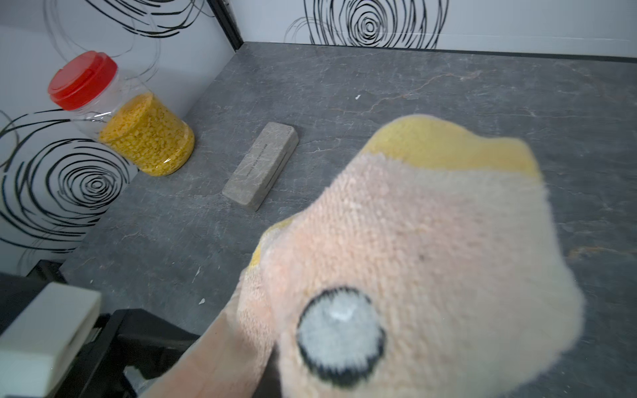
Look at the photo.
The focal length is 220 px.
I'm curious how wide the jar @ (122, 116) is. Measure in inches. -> ~4.9 in
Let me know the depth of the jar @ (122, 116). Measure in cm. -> ~39.6 cm
